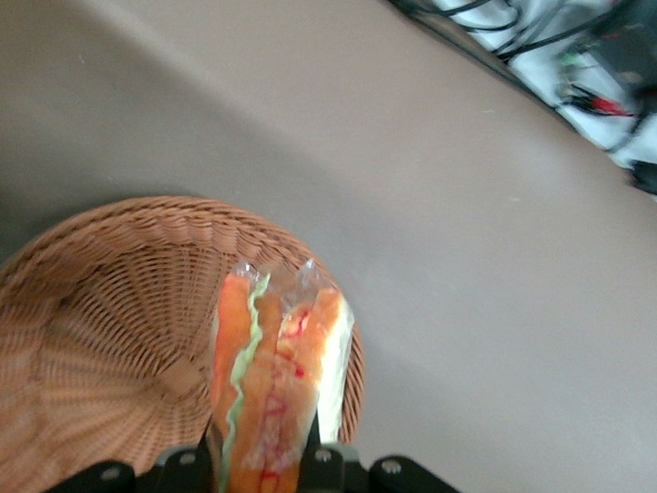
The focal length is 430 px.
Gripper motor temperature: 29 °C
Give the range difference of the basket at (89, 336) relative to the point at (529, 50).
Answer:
-10cm
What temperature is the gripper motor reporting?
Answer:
The gripper motor is reporting 29 °C.
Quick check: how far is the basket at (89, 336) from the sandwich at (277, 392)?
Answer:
26cm
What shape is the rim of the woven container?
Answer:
Round
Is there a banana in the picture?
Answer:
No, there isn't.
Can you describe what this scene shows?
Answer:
A black gripper at the bottom edge is at a clear-wrapped sandwich by the side of a woven brown basket. The basket rests on a plain pale surface. Cables and dark electronic-looking parts are visible in the top right corner.
